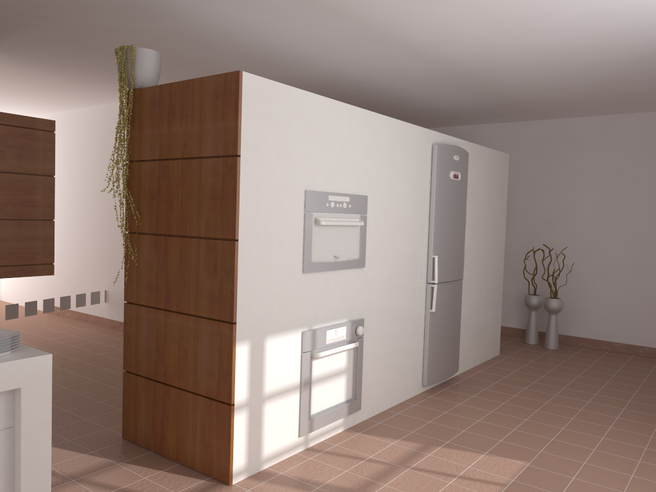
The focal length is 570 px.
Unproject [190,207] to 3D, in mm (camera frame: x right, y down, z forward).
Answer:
(-700, -198, 2896)

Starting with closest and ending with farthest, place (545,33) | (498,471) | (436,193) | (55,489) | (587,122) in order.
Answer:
(55,489)
(498,471)
(545,33)
(436,193)
(587,122)

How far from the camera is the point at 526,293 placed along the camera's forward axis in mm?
6570

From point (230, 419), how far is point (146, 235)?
1.11 metres

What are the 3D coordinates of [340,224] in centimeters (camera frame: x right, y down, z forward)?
(7, -12, 329)

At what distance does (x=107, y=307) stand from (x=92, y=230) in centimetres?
92

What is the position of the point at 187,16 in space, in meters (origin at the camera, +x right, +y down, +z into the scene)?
(-0.85, -1.38, 3.41)

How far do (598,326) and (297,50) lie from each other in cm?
437

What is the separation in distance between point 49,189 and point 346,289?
8.31 feet

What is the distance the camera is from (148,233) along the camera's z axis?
10.3ft

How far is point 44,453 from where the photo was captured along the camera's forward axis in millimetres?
2052

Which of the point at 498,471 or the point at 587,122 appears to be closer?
the point at 498,471

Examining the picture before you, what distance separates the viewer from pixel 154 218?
3.08 metres

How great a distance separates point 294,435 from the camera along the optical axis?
10.3ft

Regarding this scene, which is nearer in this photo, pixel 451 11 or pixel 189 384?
pixel 189 384

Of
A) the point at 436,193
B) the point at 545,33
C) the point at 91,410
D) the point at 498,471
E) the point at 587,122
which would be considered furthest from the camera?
the point at 587,122

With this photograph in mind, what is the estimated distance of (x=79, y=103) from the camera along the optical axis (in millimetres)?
6335

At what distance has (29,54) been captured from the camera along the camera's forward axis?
14.3 feet

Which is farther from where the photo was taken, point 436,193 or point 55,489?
point 436,193

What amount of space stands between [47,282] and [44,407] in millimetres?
5744

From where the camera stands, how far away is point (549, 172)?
6383 mm

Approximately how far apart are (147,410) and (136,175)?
1.31m

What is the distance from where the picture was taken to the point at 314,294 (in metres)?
3.23
